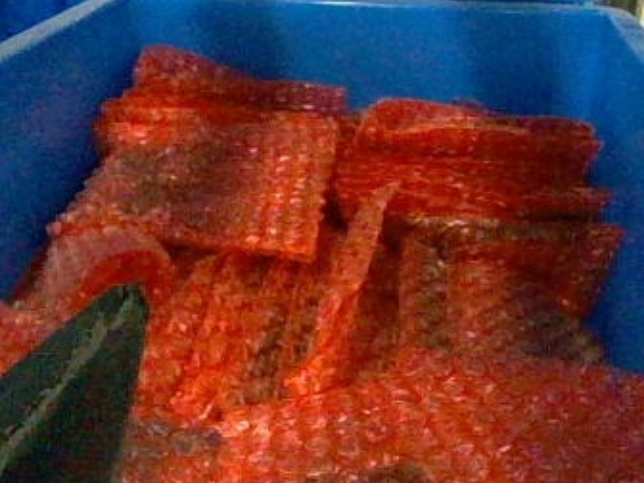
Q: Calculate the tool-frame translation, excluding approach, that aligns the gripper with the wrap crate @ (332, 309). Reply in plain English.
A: It's 0.031 m to the left and 0.152 m down.
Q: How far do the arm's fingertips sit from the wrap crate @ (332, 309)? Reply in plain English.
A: 0.223 m in a straight line.
